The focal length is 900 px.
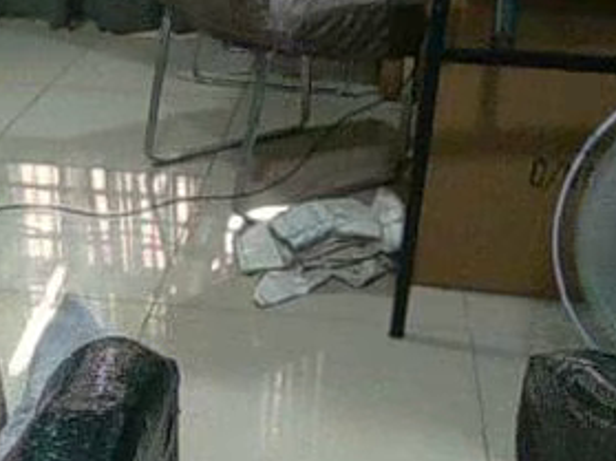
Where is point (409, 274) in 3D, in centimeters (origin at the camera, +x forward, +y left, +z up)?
(137.2, -15.1, -7.0)

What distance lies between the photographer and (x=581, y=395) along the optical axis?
0.283ft

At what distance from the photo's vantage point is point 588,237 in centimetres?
115.4

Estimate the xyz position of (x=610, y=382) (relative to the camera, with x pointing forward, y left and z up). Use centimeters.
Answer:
(8.5, -2.9, -1.5)

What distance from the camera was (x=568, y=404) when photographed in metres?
0.088

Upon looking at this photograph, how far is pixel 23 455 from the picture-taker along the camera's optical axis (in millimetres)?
69

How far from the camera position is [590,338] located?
1177 mm

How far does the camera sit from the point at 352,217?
5.062ft

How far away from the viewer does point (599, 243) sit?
1.149 meters

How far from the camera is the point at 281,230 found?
5.116 ft

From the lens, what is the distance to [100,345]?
94 mm

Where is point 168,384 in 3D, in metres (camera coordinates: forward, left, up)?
(0.090, 0.014, -0.016)
